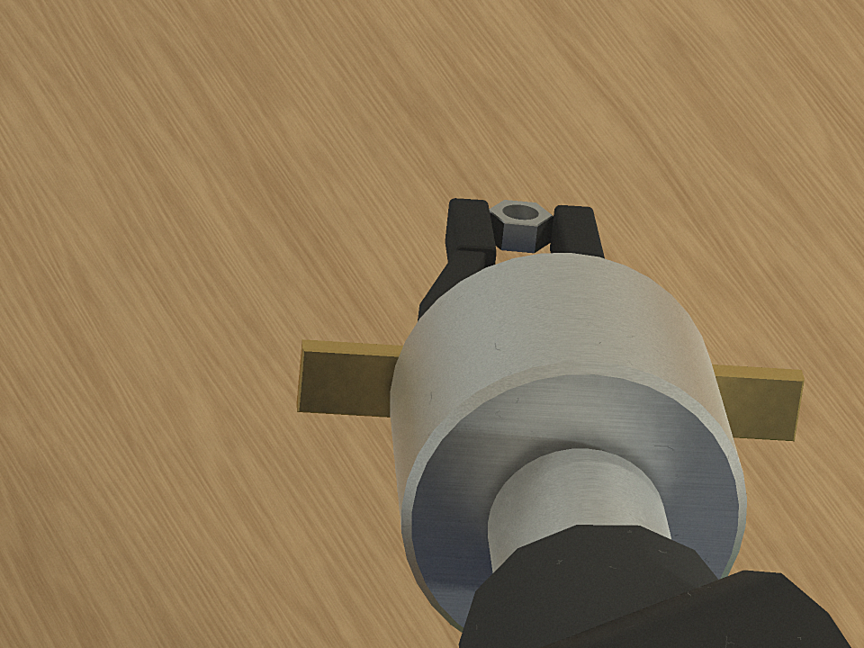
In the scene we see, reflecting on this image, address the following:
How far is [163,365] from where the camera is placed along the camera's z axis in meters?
2.482

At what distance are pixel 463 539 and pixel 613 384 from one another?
0.053 m

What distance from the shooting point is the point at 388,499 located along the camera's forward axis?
242.2 centimetres

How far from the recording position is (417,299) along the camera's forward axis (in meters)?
2.540

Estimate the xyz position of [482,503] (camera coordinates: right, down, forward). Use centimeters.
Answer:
(1.2, 4.2, 78.9)

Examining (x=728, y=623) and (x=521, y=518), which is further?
(x=521, y=518)

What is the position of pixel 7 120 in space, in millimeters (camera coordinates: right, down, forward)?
(-329, -158, 2622)

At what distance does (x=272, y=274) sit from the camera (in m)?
2.544

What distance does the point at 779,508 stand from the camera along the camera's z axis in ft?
8.016

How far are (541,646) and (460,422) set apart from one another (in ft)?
0.321

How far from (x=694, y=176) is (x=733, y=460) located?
73.24 inches

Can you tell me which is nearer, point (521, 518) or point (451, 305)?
point (521, 518)

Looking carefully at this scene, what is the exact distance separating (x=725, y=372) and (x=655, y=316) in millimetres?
45

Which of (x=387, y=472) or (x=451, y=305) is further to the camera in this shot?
(x=387, y=472)

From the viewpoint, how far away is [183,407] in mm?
2460

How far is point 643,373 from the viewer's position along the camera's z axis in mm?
779

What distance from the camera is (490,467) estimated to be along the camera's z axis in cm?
78.5

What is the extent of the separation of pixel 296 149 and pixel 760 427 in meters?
1.785

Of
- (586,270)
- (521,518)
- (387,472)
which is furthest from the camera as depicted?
(387,472)

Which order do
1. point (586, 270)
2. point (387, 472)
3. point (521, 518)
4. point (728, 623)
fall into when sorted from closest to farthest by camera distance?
point (728, 623) < point (521, 518) < point (586, 270) < point (387, 472)

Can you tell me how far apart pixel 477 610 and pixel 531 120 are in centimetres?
194.9

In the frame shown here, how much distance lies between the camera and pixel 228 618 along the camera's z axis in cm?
234.7

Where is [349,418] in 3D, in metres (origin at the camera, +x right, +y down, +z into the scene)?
(-0.060, 0.069, 2.465)
